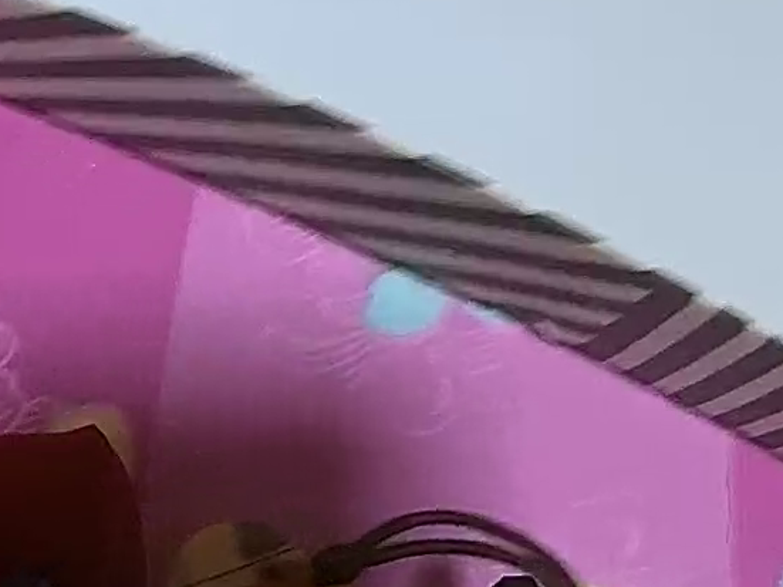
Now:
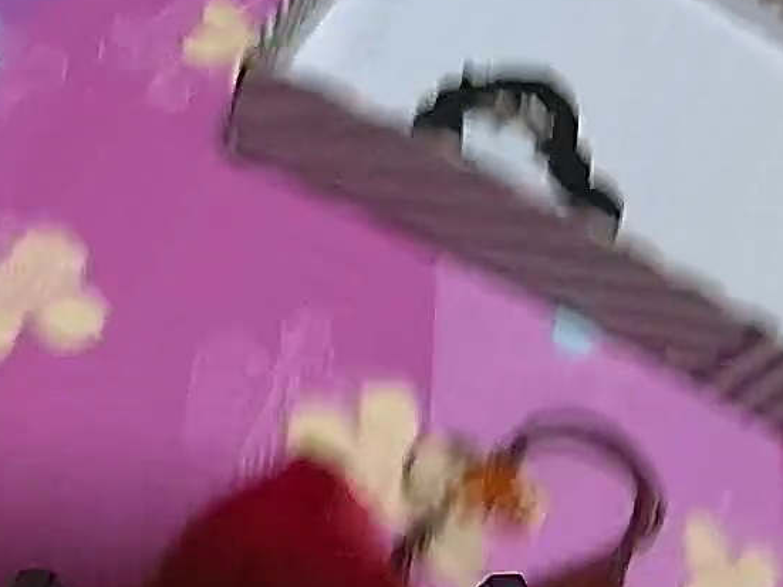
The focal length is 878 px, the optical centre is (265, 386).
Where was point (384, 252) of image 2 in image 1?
[118, 208]
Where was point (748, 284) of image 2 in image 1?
[703, 209]
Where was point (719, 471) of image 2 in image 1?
[628, 498]
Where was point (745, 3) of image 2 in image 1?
out of view
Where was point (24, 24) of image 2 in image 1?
out of view
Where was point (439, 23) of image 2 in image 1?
out of view
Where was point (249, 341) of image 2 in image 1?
out of view
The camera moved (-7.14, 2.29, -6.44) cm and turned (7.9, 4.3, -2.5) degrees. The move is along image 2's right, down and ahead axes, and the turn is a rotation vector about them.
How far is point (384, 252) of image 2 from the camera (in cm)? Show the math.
In image 1: (118, 208)
Lens distortion: small
Corrected for the turn = (118, 208) rotated by (-7.9, -4.3, 2.5) degrees = (58, 322)
Shift in x = 58 - 384 = -326 px
Pixels from centre = 58 - 265 = -207 px
Depth = (focal length * move right - pixels from centre * move ahead) / shift = (878 * (-7.14) - (-207) * (-6.44)) / (-326) = (-6268.92 - 1333.08) / (-326) = -7602 / (-326) = 23.3 cm
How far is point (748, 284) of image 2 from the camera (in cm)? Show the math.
In image 1: (703, 209)
Lens distortion: too large to triangulate
Estimated depth ~ 25.9 cm
